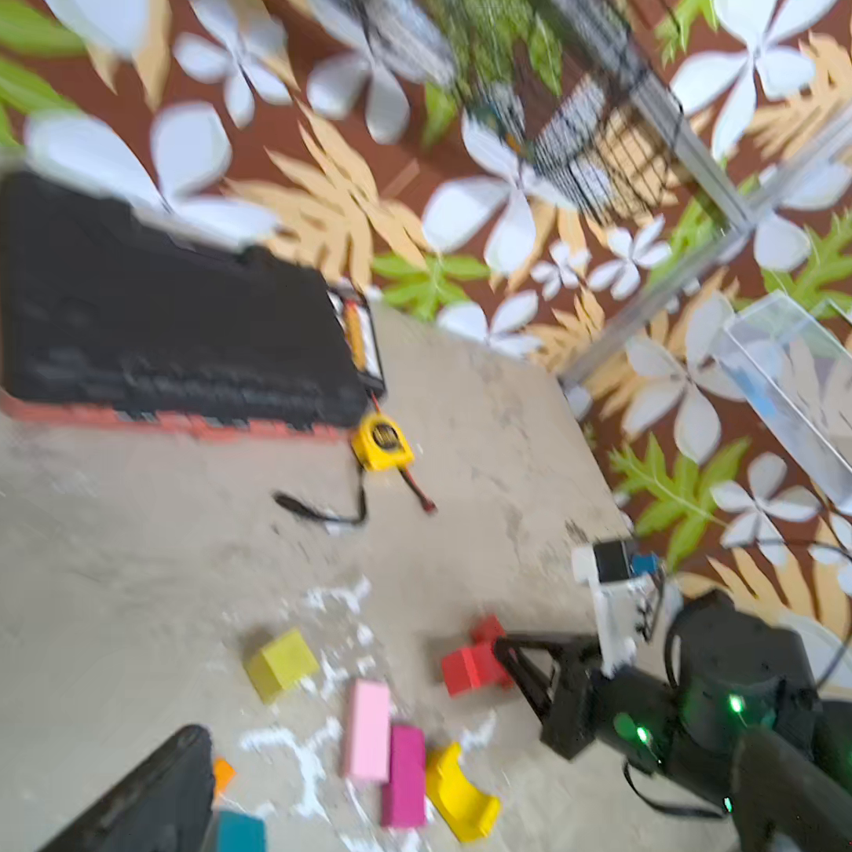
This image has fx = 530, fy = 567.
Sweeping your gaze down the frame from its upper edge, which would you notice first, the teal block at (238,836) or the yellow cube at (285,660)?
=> the yellow cube
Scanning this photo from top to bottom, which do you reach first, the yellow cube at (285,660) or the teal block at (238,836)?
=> the yellow cube
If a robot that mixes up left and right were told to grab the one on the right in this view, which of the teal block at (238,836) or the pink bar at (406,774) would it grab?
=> the teal block
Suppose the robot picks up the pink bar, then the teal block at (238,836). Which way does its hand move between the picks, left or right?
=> left
